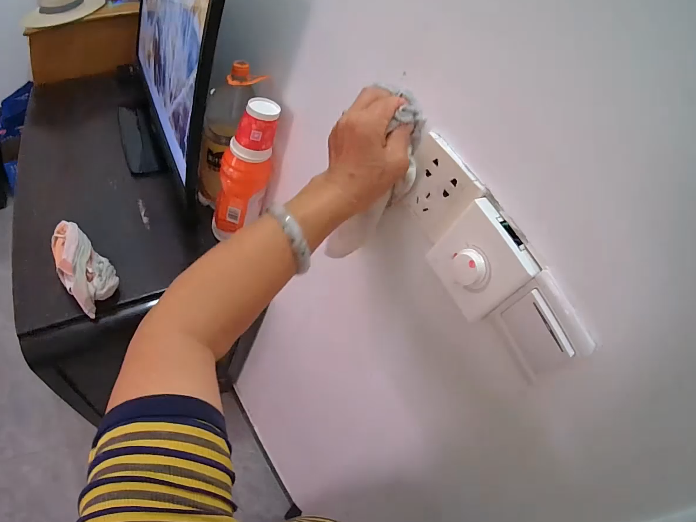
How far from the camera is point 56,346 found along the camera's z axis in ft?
1.48

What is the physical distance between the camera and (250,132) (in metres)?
0.53

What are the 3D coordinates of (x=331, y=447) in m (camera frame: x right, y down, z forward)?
(-0.029, 0.391, 0.693)

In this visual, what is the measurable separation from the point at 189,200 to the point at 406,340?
0.46 m

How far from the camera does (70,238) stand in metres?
0.51

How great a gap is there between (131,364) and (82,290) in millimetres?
380

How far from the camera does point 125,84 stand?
0.90 m

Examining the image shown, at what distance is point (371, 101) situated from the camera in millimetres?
327

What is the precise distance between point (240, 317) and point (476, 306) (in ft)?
0.70

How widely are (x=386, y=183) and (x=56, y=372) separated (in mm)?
613

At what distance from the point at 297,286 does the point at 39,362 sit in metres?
0.51

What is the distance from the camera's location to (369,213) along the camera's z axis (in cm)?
40.3

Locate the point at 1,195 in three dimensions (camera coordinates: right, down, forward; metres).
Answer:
(-1.468, -0.310, 1.000)

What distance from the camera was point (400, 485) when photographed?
0.53 metres

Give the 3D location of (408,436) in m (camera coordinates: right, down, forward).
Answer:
(0.093, 0.256, 0.487)

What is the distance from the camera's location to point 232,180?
603 millimetres

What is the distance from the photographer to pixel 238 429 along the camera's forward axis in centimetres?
121.3
